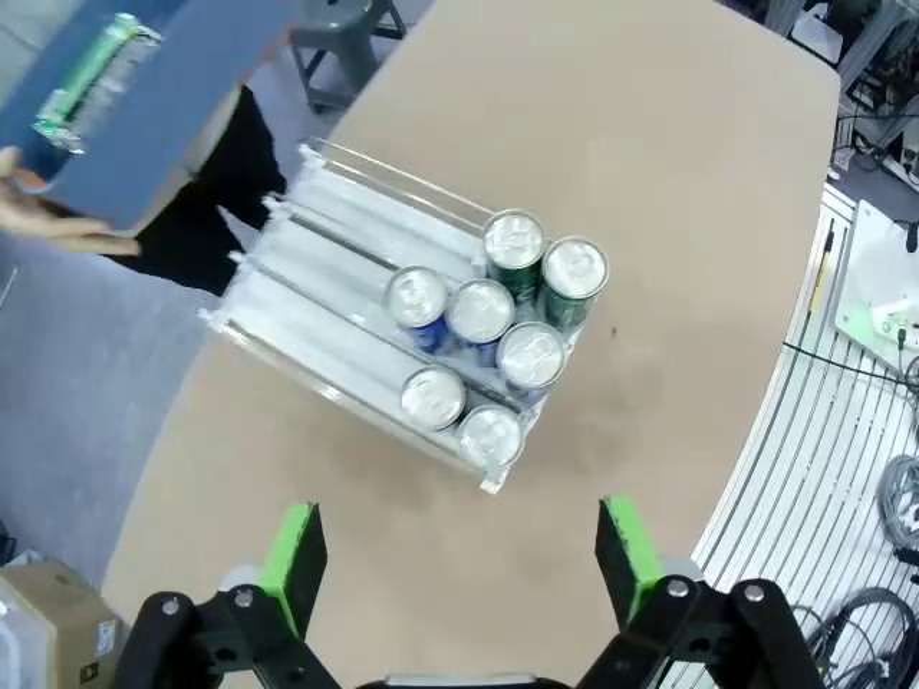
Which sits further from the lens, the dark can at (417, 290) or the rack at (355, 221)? the rack
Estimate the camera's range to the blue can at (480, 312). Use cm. 39.7 centimeters
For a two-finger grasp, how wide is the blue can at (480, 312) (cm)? 4.8 centimeters
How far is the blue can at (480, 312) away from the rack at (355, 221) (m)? 0.246 meters
